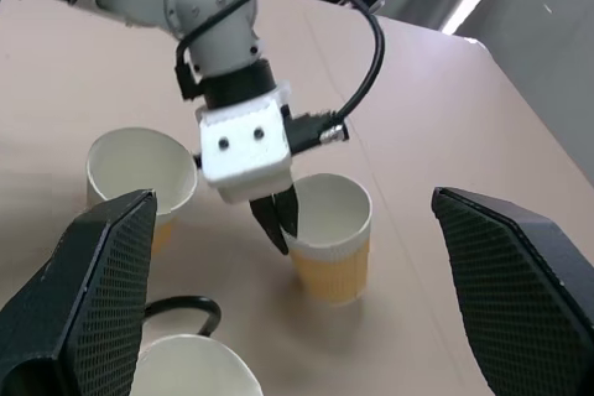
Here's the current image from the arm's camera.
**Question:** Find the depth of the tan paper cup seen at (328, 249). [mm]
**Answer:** 343

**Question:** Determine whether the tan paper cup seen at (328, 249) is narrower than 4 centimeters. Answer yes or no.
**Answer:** No

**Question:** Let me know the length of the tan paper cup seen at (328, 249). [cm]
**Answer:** 10.1

